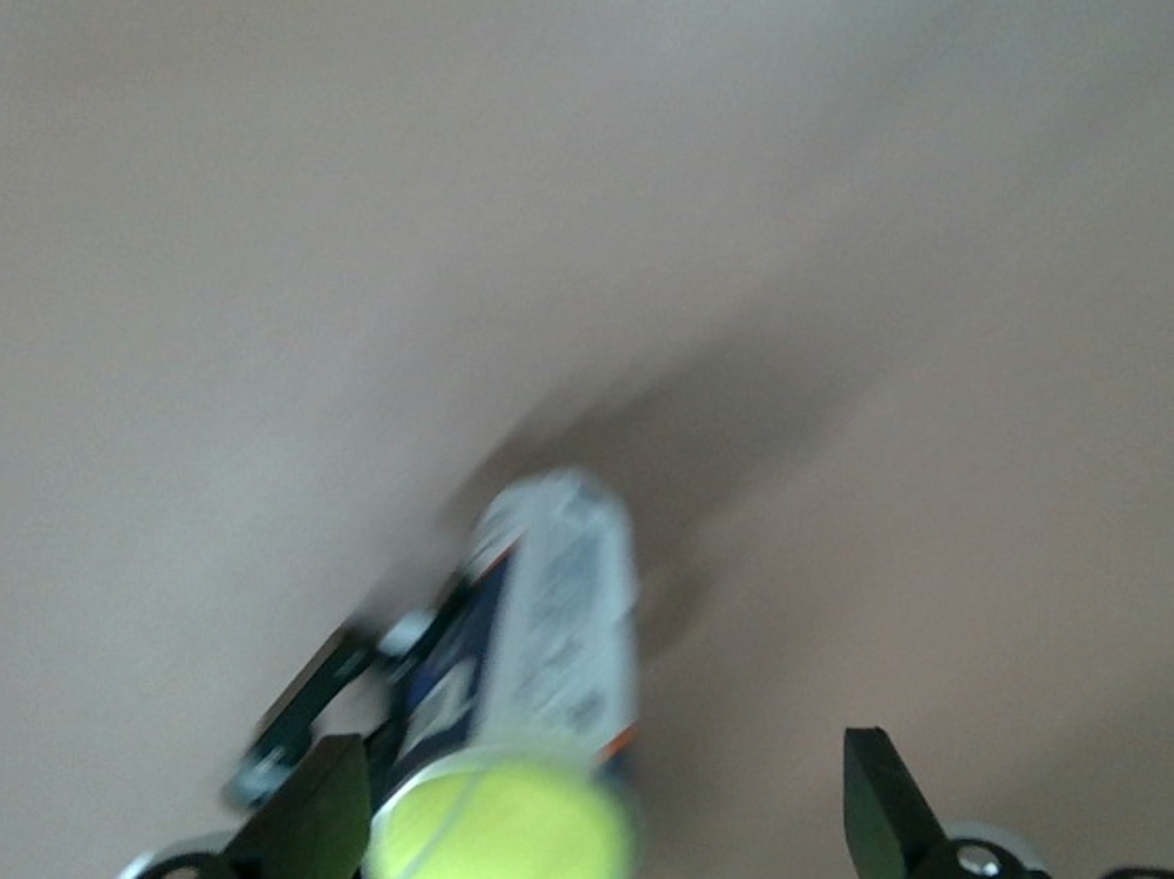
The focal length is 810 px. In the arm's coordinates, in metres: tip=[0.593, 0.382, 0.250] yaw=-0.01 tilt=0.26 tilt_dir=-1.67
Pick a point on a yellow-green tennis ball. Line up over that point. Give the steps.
Yellow-green tennis ball: at (498, 852)
Going straight down, the gripper lands at: (645, 386)
Offset right in the image ≈ -0.036 m
Offset up in the image ≈ -0.070 m
Image right, in the arm's axes = (cos(yaw), sin(yaw)) = (cos(-0.01), sin(-0.01)) = (1.000, -0.010)
Image up, in the arm's axes = (-sin(yaw), cos(yaw)) = (0.010, 1.000)
Move = offset right × image right + offset up × image up = -0.036 × (1.000, -0.010) + (-0.070) × (0.010, 1.000) = (-0.037, -0.070) m
Goal = tip + move = (0.593, 0.382) + (-0.037, -0.070) = (0.556, 0.312) m
Distance to move = √((-0.037)² + (-0.070)²) = 0.079 m
Lined up before moving (within 0.02 m)? 0.079 ≥ 0.02, so no
